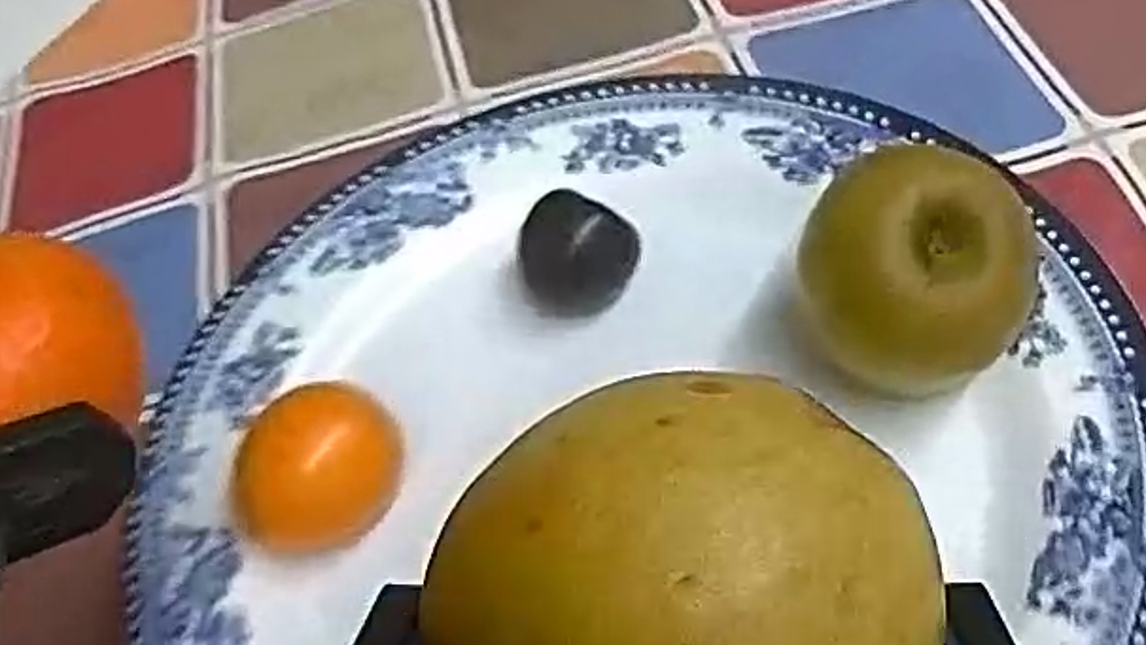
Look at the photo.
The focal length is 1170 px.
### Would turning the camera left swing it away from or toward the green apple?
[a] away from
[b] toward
[a] away from

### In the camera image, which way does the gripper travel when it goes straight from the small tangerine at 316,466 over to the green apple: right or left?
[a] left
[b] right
[b] right

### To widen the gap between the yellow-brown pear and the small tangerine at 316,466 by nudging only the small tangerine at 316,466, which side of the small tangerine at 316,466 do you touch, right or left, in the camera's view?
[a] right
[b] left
[a] right

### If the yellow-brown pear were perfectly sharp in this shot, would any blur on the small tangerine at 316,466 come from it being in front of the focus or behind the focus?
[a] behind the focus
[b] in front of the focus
[a] behind the focus

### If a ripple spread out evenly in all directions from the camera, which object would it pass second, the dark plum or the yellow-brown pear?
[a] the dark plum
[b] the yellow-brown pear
[a] the dark plum

